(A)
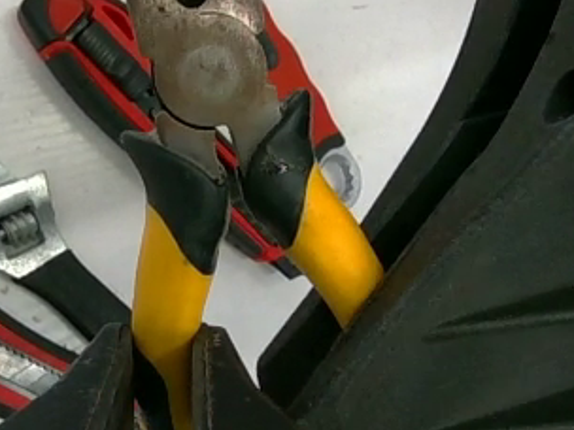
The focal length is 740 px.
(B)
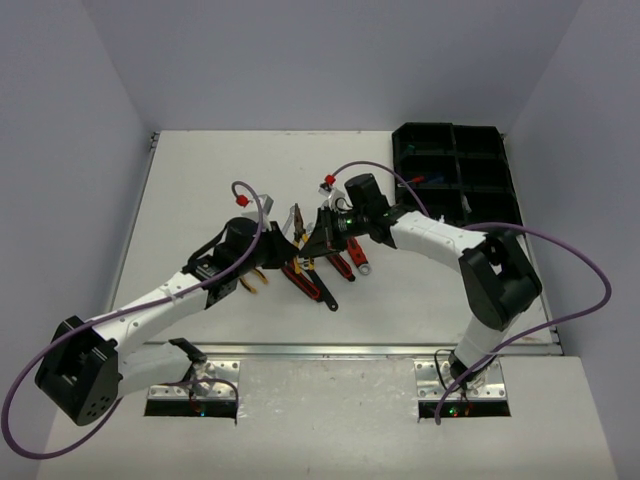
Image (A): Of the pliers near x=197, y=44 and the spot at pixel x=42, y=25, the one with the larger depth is the spot at pixel x=42, y=25.
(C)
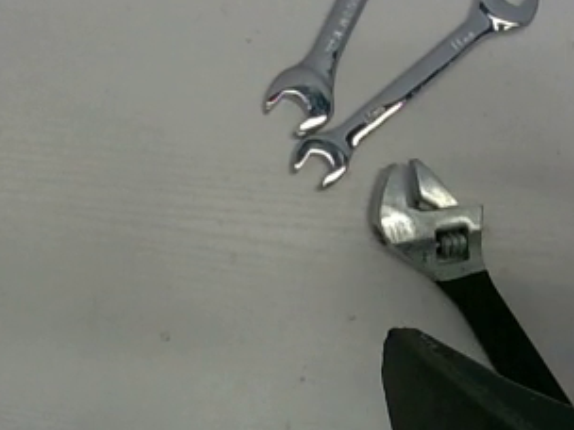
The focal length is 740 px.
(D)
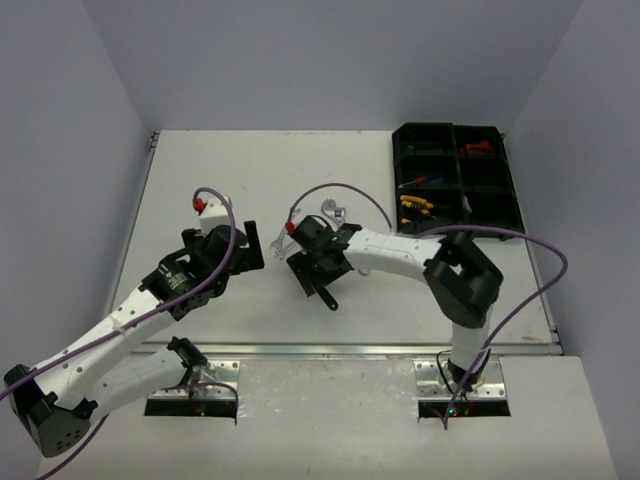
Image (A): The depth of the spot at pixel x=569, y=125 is 12.0 centimetres.
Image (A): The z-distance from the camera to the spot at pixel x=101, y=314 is 27.1 centimetres.
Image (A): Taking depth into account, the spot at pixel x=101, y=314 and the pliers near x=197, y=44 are 17.4 centimetres apart.
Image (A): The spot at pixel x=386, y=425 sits 13.9 centimetres from the camera.
